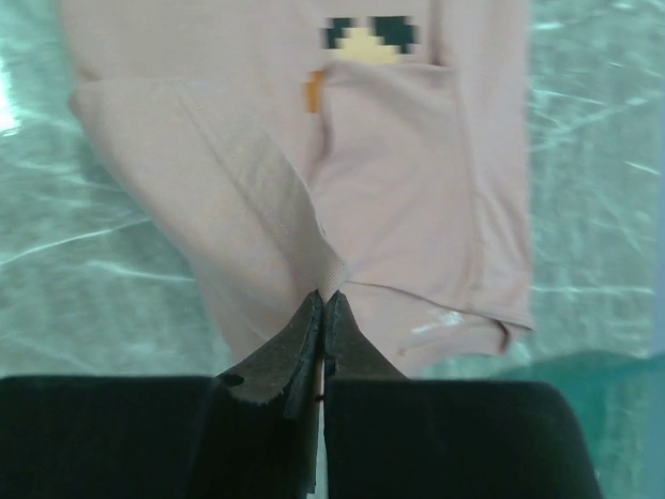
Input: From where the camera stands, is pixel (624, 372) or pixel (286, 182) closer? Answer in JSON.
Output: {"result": "pixel (286, 182)"}
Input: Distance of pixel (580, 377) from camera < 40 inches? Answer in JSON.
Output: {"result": true}
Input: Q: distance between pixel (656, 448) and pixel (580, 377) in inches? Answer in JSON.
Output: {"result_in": 9}
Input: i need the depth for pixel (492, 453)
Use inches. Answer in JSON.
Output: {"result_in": 1}
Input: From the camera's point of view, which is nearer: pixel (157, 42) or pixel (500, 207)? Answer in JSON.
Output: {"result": "pixel (157, 42)"}
